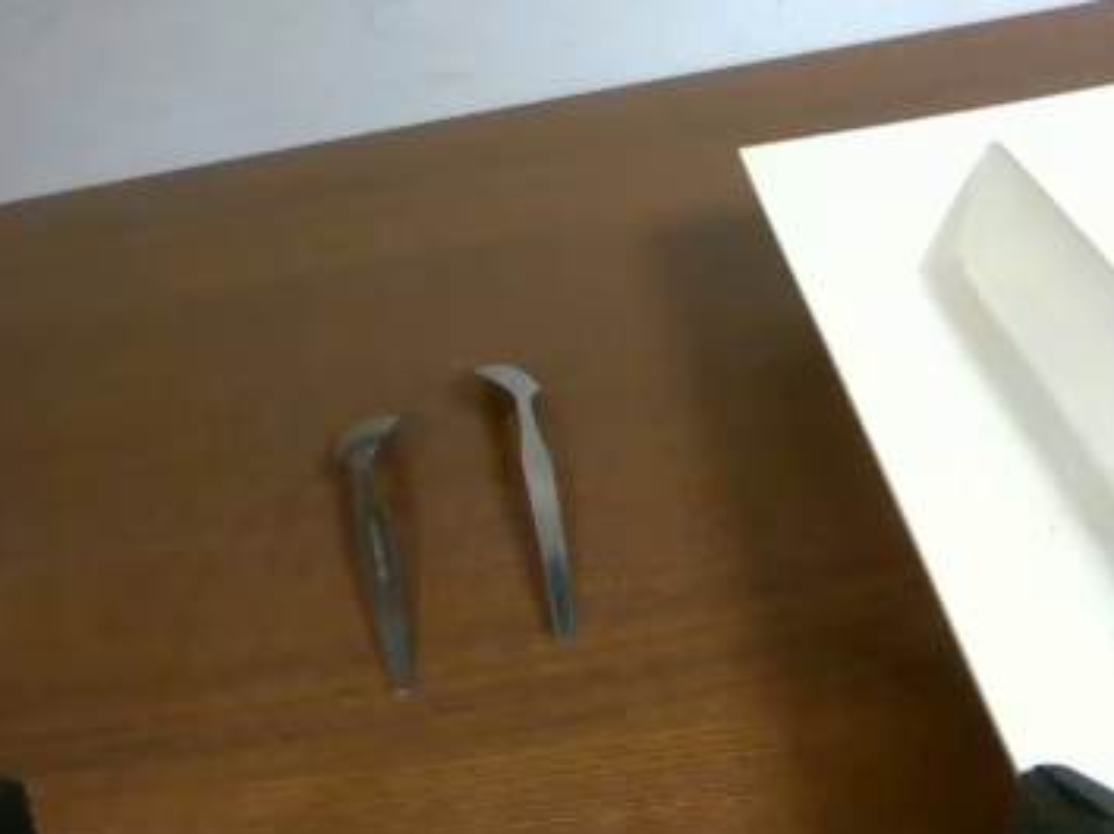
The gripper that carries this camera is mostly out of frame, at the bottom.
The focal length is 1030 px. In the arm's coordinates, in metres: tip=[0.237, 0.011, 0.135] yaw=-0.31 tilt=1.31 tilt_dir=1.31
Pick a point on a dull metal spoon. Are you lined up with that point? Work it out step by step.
Dull metal spoon: pixel (501, 372)
Going straight down, the gripper lands: below the picture
Offset right in the picture ≈ -0.034 m
Offset up in the picture ≈ 0.266 m
Picture right, in the arm's axes = (cos(yaw), sin(yaw)) = (cos(-0.31), sin(-0.31)) = (0.952, -0.305)
Picture up, in the arm's axes = (-sin(yaw), cos(yaw)) = (0.305, 0.952)
Move = offset right × picture right + offset up × picture up = -0.034 × (0.952, -0.305) + 0.266 × (0.305, 0.952) = (0.049, 0.264) m
Target = tip + move = (0.237, 0.011) + (0.049, 0.264) = (0.286, 0.275) m
Length of the move = √(0.049² + 0.264²) = 0.269 m
Lined up (within 0.02 m)? 0.269 ≥ 0.02, so no
